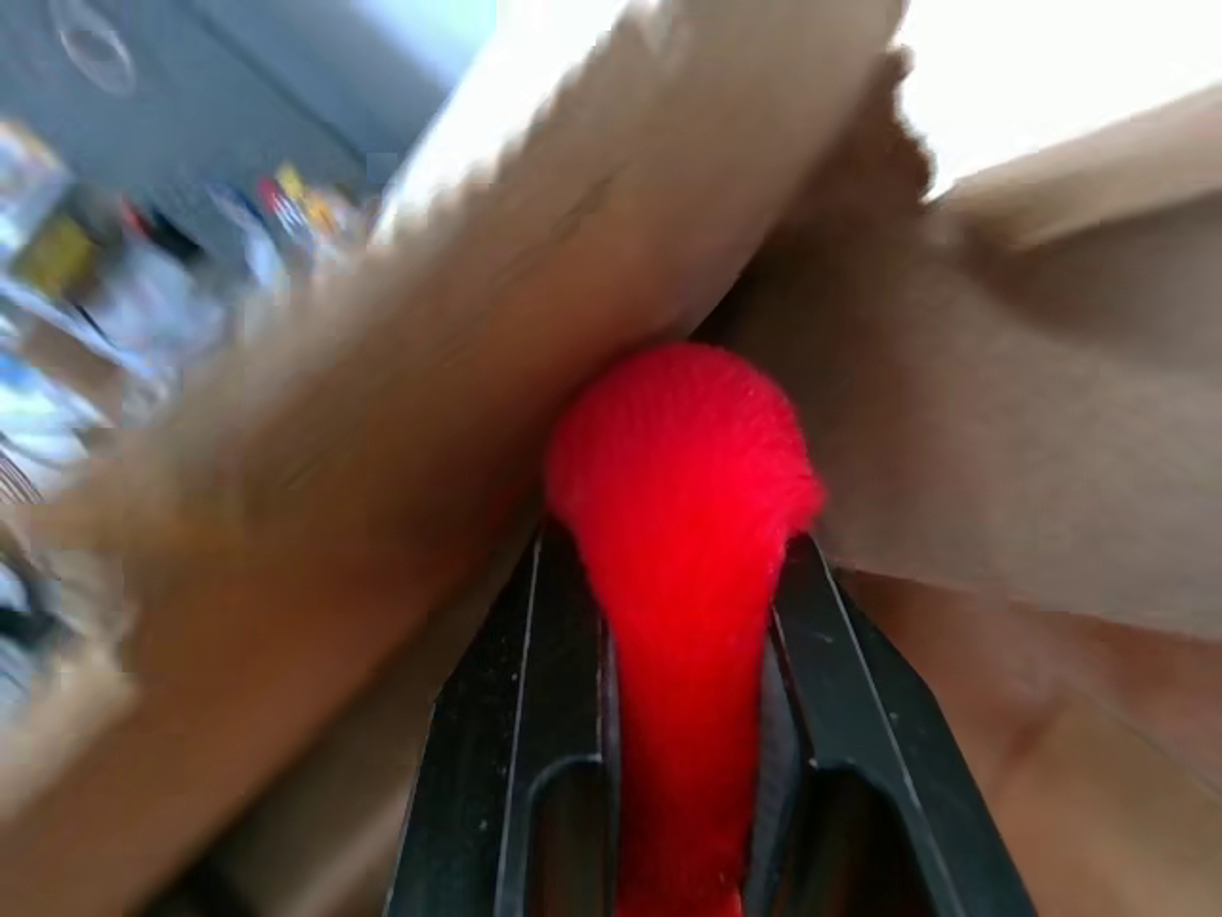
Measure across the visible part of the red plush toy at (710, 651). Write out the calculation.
Actual size ≈ 4.9 cm
Edges: (659, 347), (744, 850)
Size in the image = sqrt((744 - 659)^2 + (850 - 347)^2) = 510 px
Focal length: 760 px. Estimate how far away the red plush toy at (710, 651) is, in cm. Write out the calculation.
Distance from the camera = focal length * actual size / size in the image = 760 * 4.9 / 510 = 7.3 cm
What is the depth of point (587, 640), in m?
0.064
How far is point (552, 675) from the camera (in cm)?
6.2
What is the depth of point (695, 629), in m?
0.065
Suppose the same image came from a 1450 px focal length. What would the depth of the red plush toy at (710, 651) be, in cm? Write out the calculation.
Distance from the camera = focal length * actual size / size in the image = 1450 * 4.9 / 510 = 13.9 cm
